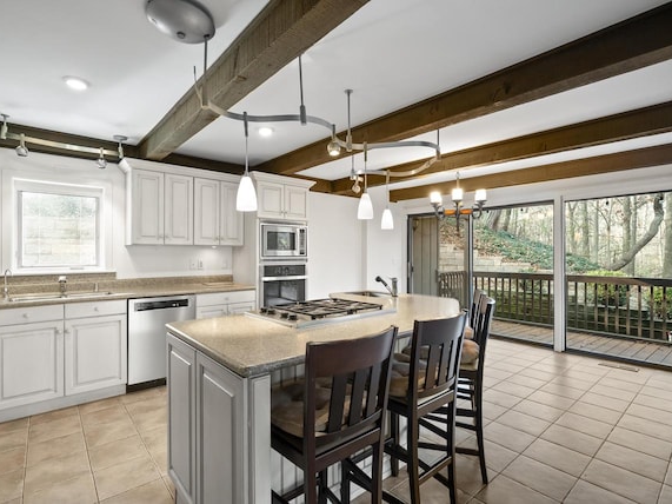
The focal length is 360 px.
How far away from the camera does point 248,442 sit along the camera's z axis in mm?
1336

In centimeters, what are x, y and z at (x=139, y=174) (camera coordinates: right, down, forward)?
(-206, -81, 371)

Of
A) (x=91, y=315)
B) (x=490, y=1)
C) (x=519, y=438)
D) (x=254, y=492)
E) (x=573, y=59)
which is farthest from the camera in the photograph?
(x=91, y=315)

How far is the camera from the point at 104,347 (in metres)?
3.26

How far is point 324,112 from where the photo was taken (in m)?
2.92

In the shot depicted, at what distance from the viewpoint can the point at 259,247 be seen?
4269mm

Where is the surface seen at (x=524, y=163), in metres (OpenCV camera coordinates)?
(2.34, -1.11, 4.59)

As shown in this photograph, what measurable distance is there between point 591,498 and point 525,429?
0.79m

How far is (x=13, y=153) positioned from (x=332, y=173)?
3.53 meters

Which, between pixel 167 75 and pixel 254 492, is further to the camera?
pixel 167 75

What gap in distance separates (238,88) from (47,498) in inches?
100

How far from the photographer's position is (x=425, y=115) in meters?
2.73

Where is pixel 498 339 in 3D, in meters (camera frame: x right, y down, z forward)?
(2.51, 1.36, 5.68)

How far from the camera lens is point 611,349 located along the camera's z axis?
16.2 ft

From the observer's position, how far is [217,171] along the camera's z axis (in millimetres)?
4416

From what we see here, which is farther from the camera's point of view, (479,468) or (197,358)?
(479,468)

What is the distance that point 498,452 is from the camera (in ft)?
8.23

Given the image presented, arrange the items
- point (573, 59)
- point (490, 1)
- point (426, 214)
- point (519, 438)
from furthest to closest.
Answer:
1. point (426, 214)
2. point (519, 438)
3. point (573, 59)
4. point (490, 1)

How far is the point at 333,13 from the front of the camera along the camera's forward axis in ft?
4.76

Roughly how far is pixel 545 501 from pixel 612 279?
426cm

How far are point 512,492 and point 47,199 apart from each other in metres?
4.57

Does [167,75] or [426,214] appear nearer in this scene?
[167,75]

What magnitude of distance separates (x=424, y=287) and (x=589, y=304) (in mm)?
2481
